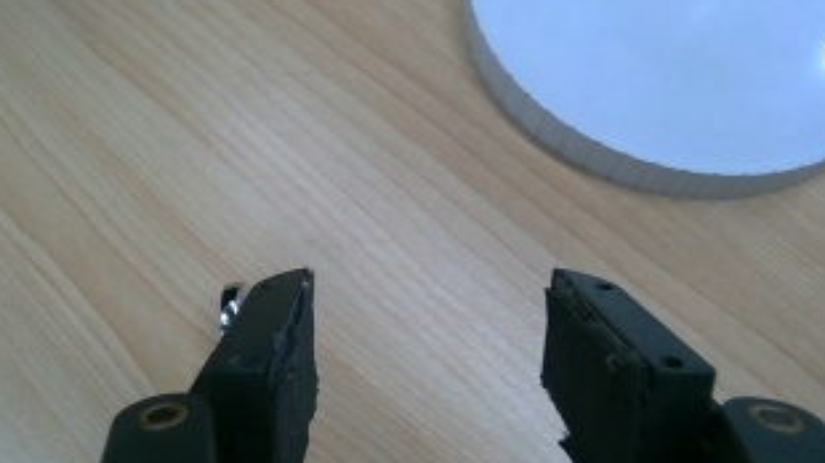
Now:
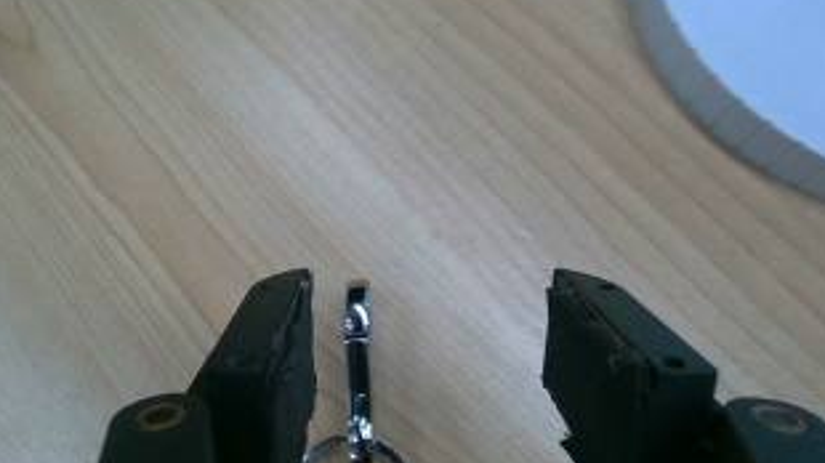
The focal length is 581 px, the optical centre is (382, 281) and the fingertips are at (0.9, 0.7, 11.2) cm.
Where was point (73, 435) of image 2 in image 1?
[3, 438]
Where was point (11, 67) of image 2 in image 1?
out of view
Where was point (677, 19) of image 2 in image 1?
[495, 51]
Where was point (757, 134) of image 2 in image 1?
[568, 137]
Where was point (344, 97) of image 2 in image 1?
[229, 137]
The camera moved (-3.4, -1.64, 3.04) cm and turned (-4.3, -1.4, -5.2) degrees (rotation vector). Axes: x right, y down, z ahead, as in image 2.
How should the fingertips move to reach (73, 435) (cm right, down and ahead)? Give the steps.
In image 1: (3, 438)
Lens distortion: small
Corrected for the turn = (3, 438) rotated by (4.3, 1.4, 5.2) degrees = (18, 357)
Parallax in y = 357 - 435 = -78 px
Pixels from centre = 357 - 281 = 76 px
Depth = (focal length * move down - pixels from centre * move ahead) / parallax = (581 * (-1.64) - 76 * 3.04) / (-78) = (-952.84 - 231.04) / (-78) = -1183.88 / (-78) = 15.2 cm
Right of the camera = (x - centre x) * depth / focal length = (73 - 382) * 15.2 / 581 = -8.1 cm
Down from the camera = (y - centre y) * depth / focal length = (435 - 281) * 15.2 / 581 = 4.0 cm
Offset = (right, down, depth) - fingertips = (-8.1, 4.0, 15.2) - (0.9, 0.7, 11.2) = (-9.0, 3.3, 4.0) cm
Would the fingertips close on that exact spot? no
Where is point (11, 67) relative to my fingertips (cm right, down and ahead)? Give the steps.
In image 1: out of view, so can't triangulate
Depth by eye ≈ 18.3 cm
Right of the camera = (x - centre x) * depth / focal length = (11 - 382) * 18.3 / 581 = -11.7 cm
Down from the camera = (y - centre y) * depth / focal length = (67 - 281) * 18.3 / 581 = -6.7 cm
Offset = (right, down, depth) - fingertips = (-11.7, -6.7, 18.3) - (0.9, 0.7, 11.2) = (-12.6, -7.4, 7.1) cm
Would the fingertips close on that exact spot? no
